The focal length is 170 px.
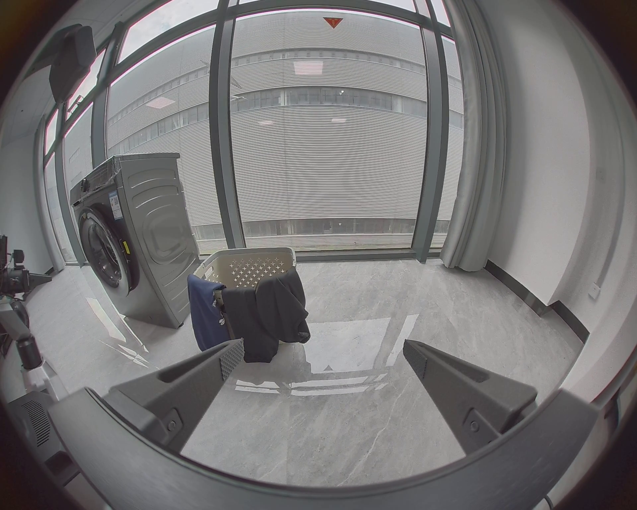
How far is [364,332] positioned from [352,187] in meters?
0.951

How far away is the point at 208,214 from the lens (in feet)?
3.899

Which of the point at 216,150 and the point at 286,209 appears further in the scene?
the point at 286,209

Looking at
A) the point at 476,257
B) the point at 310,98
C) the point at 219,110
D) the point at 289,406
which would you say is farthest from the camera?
the point at 476,257

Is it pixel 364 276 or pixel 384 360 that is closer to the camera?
pixel 384 360

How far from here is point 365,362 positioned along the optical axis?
0.602 meters

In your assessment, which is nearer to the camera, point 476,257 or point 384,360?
point 384,360

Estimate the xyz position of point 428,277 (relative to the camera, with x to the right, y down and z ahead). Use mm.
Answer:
(781, 164, 1100)

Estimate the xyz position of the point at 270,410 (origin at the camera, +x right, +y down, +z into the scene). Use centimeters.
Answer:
(-16.0, 51.2, 43.6)

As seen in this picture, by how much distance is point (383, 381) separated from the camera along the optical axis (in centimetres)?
52.3

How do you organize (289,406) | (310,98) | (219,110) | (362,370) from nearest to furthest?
(289,406), (362,370), (219,110), (310,98)

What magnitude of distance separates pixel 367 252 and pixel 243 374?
117.0 centimetres

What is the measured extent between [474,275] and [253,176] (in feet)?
6.095

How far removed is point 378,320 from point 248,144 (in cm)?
134.1

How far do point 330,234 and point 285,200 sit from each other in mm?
427

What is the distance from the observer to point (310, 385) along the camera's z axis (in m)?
0.525

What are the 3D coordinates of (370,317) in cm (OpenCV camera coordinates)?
(25.8, 31.4, 81.8)

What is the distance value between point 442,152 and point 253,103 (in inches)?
51.47

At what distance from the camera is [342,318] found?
819 mm

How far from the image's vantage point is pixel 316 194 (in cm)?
119.7

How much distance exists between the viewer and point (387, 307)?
0.875 metres

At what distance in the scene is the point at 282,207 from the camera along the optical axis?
122.9cm

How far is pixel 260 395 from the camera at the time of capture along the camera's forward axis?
0.481 meters
